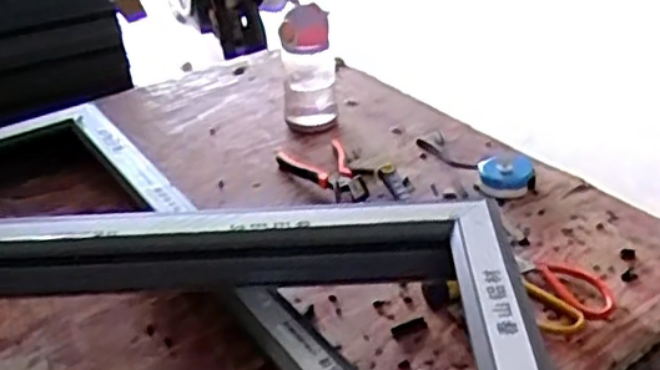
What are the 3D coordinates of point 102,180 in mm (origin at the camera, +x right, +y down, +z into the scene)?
(-297, -7, 981)

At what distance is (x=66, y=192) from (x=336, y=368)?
0.552 metres

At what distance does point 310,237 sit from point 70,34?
1186mm

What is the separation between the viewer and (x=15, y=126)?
0.998 metres

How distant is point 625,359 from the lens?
27.76 inches

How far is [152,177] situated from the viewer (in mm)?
869

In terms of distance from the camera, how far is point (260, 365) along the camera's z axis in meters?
0.725

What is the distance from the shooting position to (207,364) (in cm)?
72.2

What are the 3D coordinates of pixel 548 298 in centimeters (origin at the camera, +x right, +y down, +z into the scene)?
(22.5, 11.7, 76.7)

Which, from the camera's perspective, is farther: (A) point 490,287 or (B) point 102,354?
(B) point 102,354

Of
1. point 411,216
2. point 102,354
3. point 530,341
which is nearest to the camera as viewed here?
point 530,341

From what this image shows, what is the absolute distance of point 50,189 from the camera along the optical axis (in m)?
0.995

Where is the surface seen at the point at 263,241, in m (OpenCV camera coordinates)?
(-0.057, 0.048, 0.643)

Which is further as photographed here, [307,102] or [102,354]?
[307,102]

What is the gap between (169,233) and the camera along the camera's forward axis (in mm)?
636

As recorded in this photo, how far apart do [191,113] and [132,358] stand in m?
0.552

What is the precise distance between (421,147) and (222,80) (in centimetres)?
40.3

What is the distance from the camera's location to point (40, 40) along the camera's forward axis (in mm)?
1612

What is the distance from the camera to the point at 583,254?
845mm

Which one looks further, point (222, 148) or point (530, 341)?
point (222, 148)

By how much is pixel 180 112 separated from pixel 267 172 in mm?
240

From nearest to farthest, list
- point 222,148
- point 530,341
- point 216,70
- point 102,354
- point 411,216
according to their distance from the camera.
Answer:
point 530,341
point 411,216
point 102,354
point 222,148
point 216,70

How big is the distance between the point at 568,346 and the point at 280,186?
457 mm
